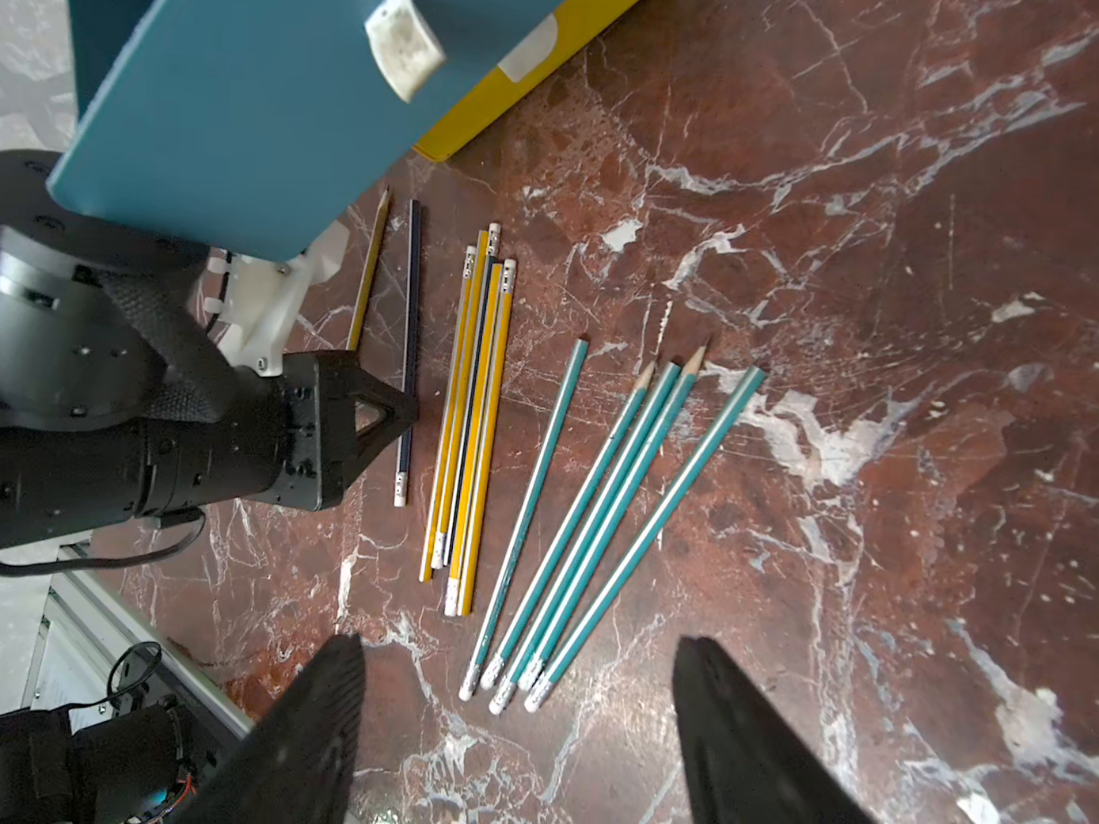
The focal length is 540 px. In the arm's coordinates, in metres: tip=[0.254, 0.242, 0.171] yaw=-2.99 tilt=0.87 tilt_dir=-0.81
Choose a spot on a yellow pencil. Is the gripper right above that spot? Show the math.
Yellow pencil: at (505, 294)
Spot straight below the gripper: (736, 551)
Gap right in the image ≈ -0.116 m
Gap up in the image ≈ 0.124 m
Image right, in the arm's axes = (cos(yaw), sin(yaw)) = (cos(-2.99), sin(-2.99)) = (-0.989, -0.151)
Image up, in the arm's axes = (-sin(yaw), cos(yaw)) = (0.151, -0.989)
Move = gap right · image right + gap up · image up = -0.116 · (-0.989, -0.151) + 0.124 · (0.151, -0.989) = (0.133, -0.105) m
New position = tip + move = (0.254, 0.242) + (0.133, -0.105) = (0.387, 0.137) m
Distance to move = √(0.133² + (-0.105)²) = 0.169 m
Lined up (within 0.02 m)? 0.169 ≥ 0.02, so no
